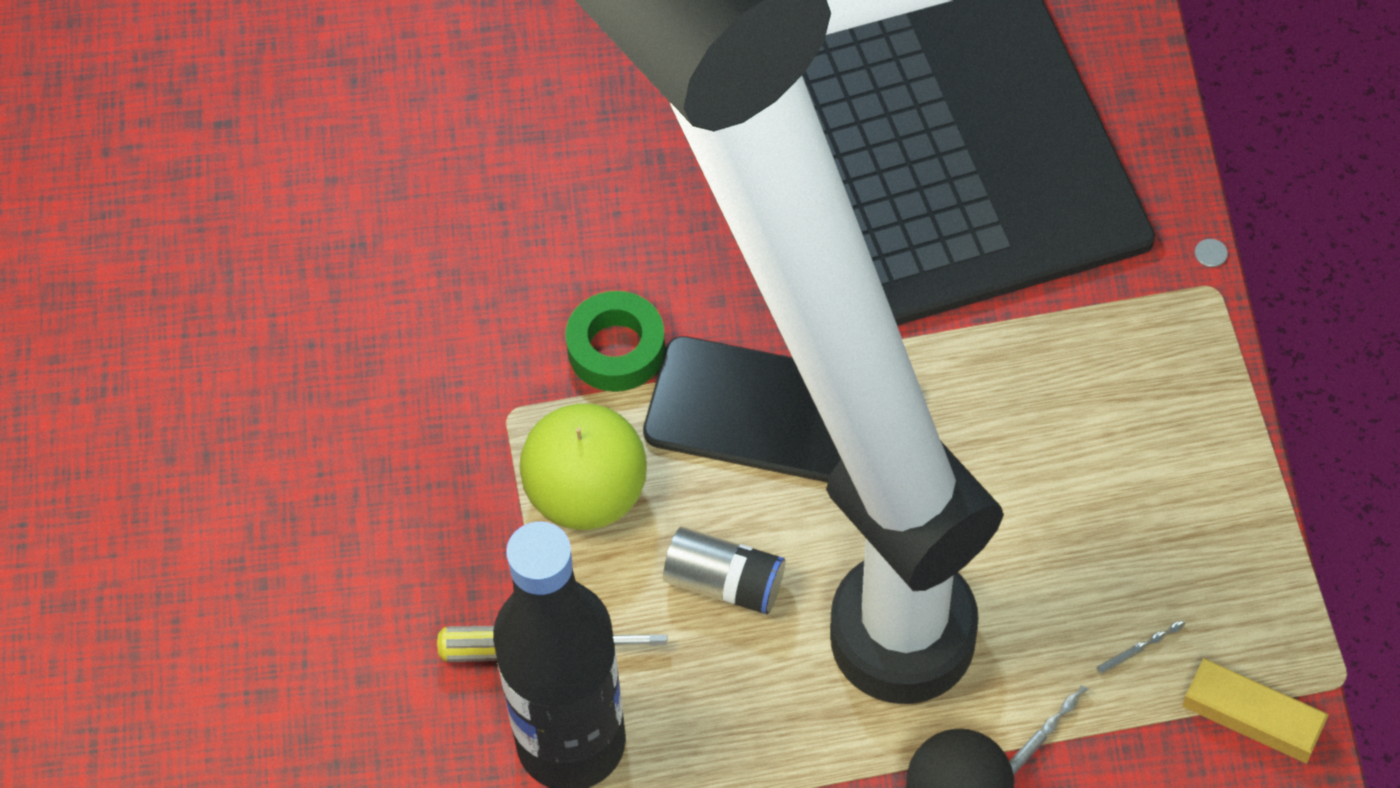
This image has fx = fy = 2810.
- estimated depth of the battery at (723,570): 1.54 metres
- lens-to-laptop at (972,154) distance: 1.70 metres
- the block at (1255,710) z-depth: 1.51 metres
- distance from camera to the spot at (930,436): 1.30 metres
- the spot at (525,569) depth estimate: 1.32 metres
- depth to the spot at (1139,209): 1.67 metres
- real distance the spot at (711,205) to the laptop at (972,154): 0.16 metres
